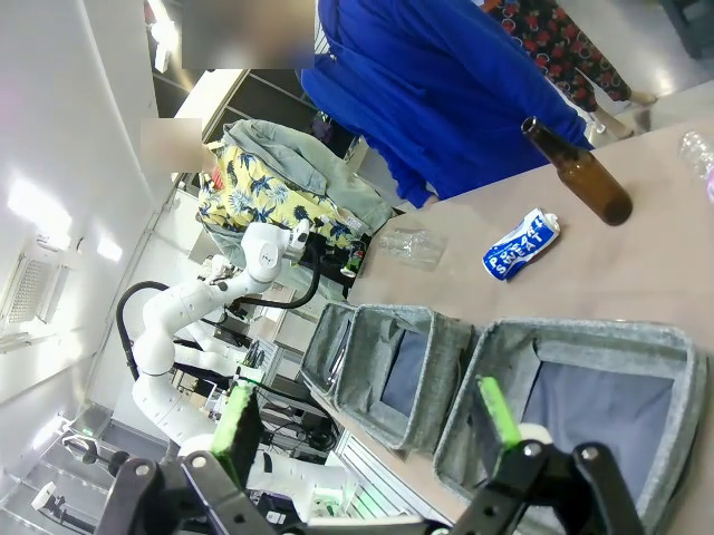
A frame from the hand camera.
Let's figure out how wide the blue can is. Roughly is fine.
~5 cm
